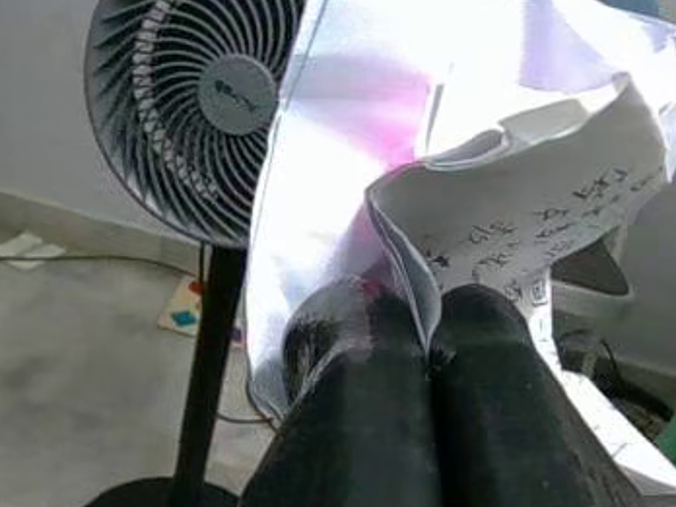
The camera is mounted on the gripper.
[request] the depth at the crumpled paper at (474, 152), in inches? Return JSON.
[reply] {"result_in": 3.8}
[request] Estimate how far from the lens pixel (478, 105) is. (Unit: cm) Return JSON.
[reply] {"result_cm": 11.7}
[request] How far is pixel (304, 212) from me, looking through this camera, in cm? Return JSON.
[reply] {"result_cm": 11.8}
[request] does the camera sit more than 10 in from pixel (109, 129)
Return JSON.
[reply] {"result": true}
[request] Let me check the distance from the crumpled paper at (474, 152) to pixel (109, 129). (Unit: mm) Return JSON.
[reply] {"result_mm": 569}
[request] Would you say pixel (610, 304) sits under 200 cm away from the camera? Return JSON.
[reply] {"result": true}
